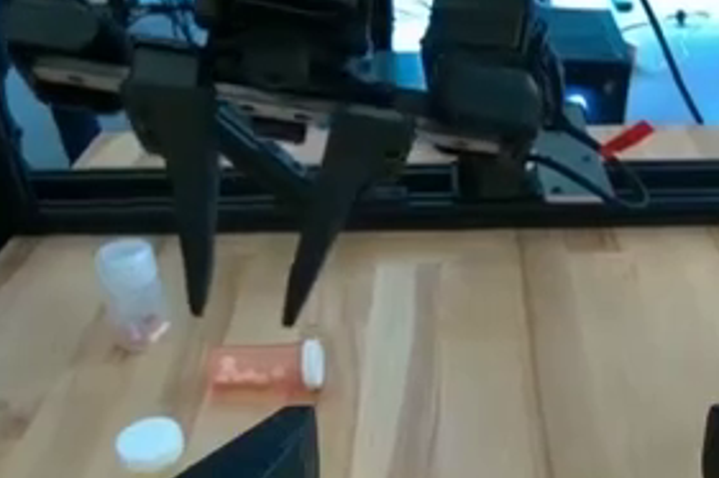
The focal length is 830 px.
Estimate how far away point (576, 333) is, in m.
0.50
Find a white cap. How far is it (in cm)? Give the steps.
Location: (154, 440)
Endpoints: (116, 444), (182, 444)
Apparent span = 182 - 116 = 66 px
Real span ≈ 2.8 cm
Depth = focal length · real span / apparent span = 830 · 2.8 / 66 = 35.2 cm
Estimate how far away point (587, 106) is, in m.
1.99
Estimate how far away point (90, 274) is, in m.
0.57
